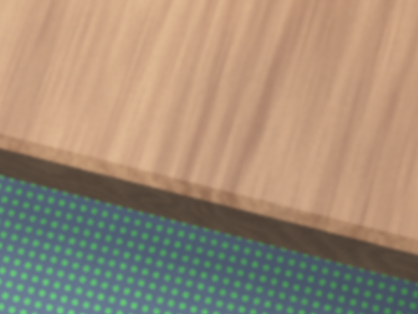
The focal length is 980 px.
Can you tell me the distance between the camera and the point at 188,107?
0.570ft

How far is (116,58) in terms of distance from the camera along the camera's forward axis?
0.585 ft

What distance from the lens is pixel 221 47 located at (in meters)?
0.18

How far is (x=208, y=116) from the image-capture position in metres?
0.17

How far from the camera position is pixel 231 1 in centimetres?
17.9

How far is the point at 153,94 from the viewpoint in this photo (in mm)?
175

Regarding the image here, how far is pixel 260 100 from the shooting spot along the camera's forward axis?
0.565ft

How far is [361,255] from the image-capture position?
177 millimetres
